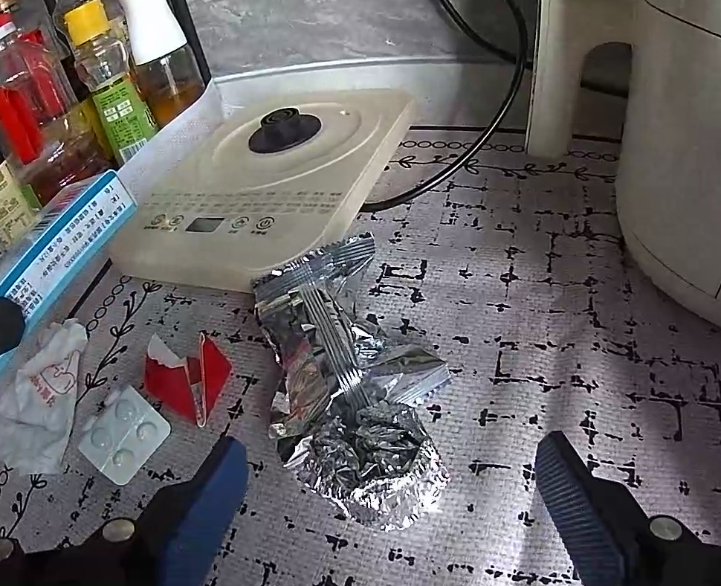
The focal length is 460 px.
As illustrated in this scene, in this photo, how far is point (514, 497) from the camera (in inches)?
5.88

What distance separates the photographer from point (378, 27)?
1.112 ft

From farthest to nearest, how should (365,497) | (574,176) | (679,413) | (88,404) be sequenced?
(574,176) > (88,404) > (679,413) > (365,497)

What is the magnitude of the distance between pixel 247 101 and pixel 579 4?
324mm

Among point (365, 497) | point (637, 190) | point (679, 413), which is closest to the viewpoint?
point (365, 497)

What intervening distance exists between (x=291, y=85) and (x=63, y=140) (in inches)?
8.27

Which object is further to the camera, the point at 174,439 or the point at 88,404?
the point at 88,404

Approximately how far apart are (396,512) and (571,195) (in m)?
0.223

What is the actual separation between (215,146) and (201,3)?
167mm

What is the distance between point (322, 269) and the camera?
206mm

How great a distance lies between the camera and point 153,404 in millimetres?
212

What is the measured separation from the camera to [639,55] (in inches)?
6.45

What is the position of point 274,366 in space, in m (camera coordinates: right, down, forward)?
(-0.042, 0.035, 0.217)

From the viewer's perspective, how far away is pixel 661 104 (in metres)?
0.149

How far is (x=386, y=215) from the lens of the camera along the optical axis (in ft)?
0.928

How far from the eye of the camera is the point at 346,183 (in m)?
0.264

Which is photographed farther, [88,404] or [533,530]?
[88,404]

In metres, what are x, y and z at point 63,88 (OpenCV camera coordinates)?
(-0.244, -0.168, 0.288)

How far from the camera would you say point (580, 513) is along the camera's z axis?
0.070 m

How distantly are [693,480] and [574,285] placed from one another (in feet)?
0.373

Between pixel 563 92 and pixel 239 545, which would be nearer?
pixel 239 545

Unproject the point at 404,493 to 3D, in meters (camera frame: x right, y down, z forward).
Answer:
(0.013, 0.062, 0.133)

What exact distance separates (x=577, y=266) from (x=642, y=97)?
0.095 meters
